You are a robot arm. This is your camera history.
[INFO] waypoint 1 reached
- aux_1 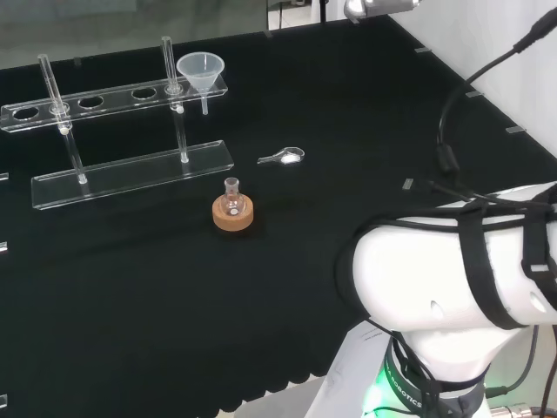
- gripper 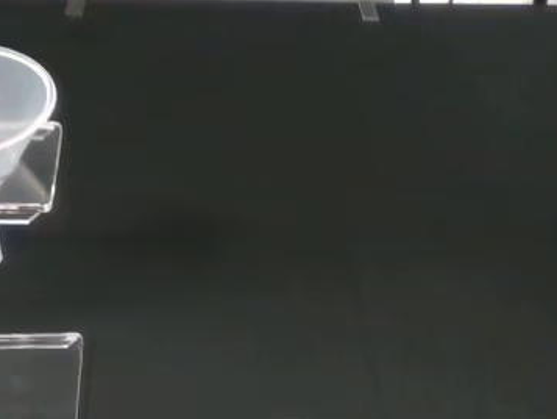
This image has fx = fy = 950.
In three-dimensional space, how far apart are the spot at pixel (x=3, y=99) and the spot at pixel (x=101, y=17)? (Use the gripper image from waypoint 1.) 51.4 cm
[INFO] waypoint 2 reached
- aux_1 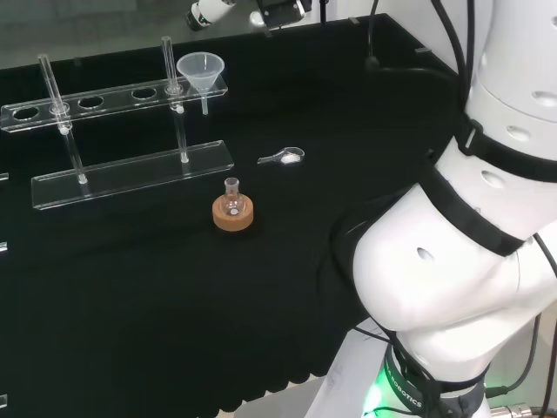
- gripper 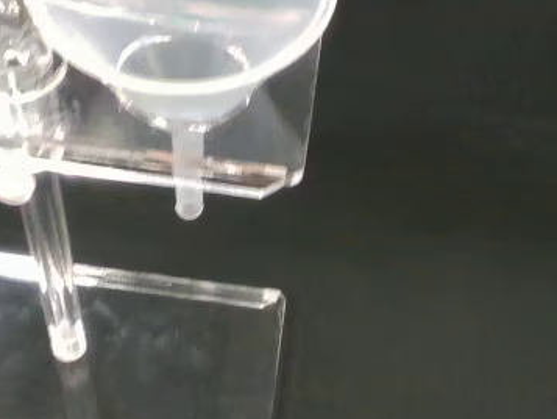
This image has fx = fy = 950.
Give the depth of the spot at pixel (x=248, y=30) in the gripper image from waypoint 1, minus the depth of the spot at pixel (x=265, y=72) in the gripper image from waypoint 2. 72.5 cm
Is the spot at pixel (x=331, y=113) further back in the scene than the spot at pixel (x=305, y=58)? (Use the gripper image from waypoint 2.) Yes
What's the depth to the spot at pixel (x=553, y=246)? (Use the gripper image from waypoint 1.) 75.9 cm
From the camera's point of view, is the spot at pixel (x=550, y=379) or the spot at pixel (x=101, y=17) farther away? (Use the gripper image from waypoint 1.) The spot at pixel (x=101, y=17)
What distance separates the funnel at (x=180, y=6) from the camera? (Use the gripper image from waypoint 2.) 31.5 cm
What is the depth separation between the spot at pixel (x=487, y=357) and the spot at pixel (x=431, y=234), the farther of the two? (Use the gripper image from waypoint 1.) 10.0 cm
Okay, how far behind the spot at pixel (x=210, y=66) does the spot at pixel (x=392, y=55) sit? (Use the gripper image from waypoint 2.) 29.8 cm
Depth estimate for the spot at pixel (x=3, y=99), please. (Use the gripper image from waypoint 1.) 49.1 cm
